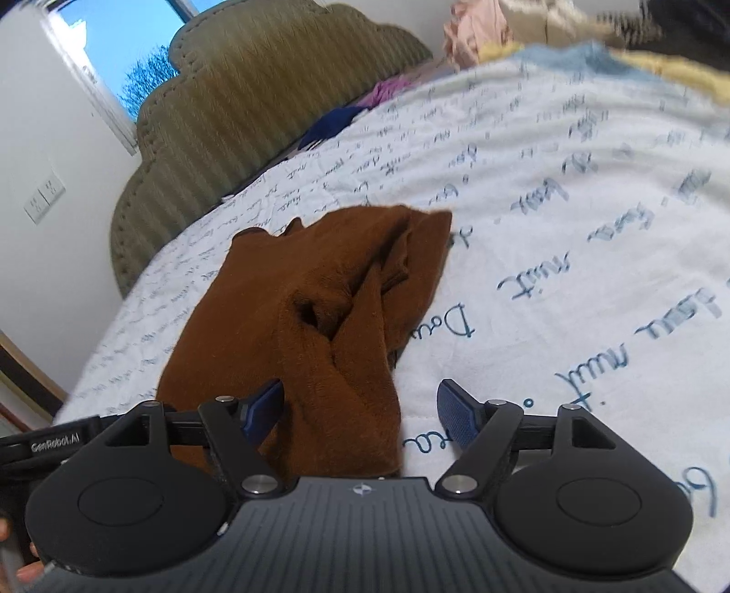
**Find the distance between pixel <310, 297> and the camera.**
~16.3cm.

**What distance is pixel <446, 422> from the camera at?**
~12.7cm.

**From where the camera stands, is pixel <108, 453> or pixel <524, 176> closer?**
Pixel <108, 453>.

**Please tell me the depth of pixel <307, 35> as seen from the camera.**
~122.9cm.

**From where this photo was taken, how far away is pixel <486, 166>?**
~25.5cm.

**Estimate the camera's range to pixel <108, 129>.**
~88.8cm.

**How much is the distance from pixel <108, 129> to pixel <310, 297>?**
~134.5cm.

